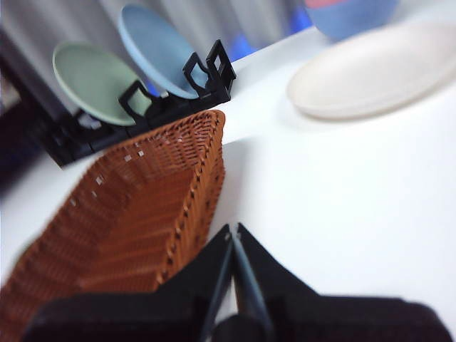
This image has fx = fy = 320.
Q: distance gripper fingertips→the basket at pixel (x=136, y=214)?
A: Roughly 286mm.
